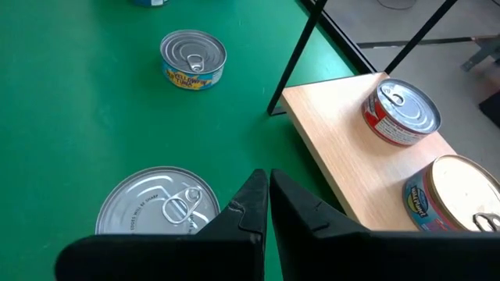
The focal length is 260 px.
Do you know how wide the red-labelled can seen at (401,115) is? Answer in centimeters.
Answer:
Approx. 7.6 cm.
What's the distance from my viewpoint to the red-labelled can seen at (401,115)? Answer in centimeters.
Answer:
Approx. 29.3 cm.
